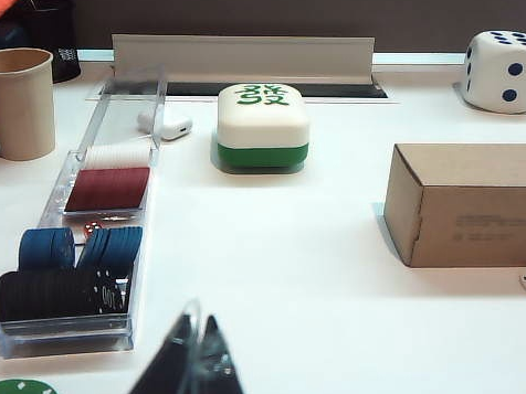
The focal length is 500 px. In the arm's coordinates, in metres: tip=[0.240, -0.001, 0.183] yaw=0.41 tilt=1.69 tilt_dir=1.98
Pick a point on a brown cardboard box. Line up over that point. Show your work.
Brown cardboard box: pixel (464, 204)
Going straight down, the gripper lands: below the picture
Error right in the picture ≈ 0.152 m
Error up in the picture ≈ 0.222 m
Picture right, in the arm's axes = (cos(yaw), sin(yaw)) = (cos(0.41), sin(0.41)) = (0.917, 0.399)
Picture up, in the arm's axes = (-sin(yaw), cos(yaw)) = (-0.399, 0.917)
Move = error right × picture right + error up × picture up = 0.152 × (0.917, 0.399) + 0.222 × (-0.399, 0.917) = (0.051, 0.264) m
Goal = tip + move = (0.240, -0.001) + (0.051, 0.264) = (0.291, 0.263) m
Distance to move = √(0.051² + 0.264²) = 0.269 m
Lined up before moving (within 0.02 m)? 0.269 ≥ 0.02, so no
